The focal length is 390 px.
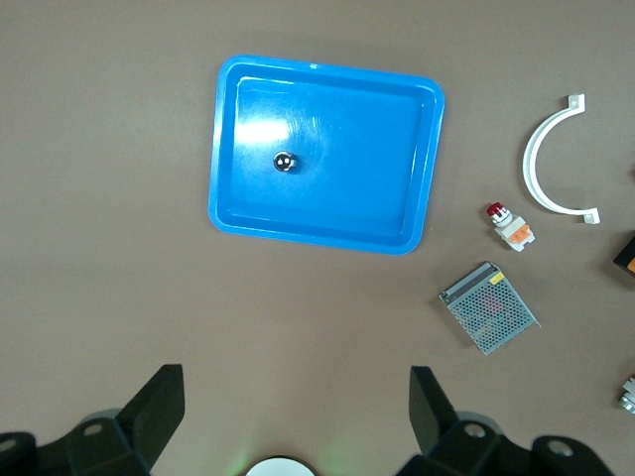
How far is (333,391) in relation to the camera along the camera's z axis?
0.684 meters

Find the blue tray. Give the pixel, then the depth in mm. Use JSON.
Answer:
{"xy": [337, 169], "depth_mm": 608}

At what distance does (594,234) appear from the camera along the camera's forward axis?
619 millimetres

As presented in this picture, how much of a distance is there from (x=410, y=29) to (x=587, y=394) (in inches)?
26.97

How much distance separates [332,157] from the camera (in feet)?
1.985

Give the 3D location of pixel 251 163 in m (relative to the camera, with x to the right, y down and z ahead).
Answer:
(-0.110, -0.126, 0.610)

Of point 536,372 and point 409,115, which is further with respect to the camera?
point 536,372

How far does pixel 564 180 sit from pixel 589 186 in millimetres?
43

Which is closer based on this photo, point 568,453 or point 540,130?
point 568,453

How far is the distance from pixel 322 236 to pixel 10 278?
0.544 m

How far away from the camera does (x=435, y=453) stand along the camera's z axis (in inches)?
3.61

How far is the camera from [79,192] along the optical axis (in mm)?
625

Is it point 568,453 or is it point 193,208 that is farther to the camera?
point 193,208

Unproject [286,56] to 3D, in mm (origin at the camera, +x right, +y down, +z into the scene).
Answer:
(-52, -281, 578)

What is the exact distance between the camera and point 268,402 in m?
0.691

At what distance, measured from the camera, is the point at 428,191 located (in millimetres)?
584

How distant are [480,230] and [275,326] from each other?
1.240ft

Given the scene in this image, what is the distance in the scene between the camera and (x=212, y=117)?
598mm
